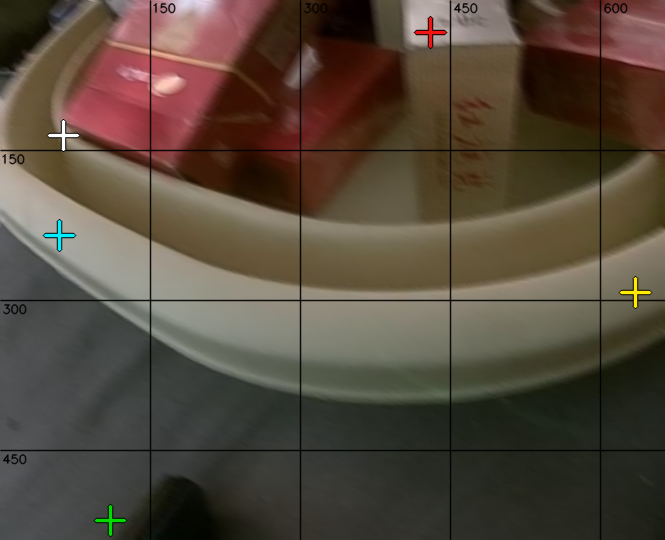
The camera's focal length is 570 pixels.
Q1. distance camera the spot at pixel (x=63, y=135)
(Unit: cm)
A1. 16.2

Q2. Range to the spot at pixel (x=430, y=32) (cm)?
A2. 11.5

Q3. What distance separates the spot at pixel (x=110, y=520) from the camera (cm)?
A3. 12.0

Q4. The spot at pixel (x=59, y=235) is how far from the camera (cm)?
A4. 12.2

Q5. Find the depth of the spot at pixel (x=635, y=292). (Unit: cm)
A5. 8.8

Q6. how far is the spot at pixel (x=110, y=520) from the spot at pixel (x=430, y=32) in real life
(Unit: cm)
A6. 13.1

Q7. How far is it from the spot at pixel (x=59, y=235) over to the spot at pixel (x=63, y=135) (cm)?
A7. 5.6

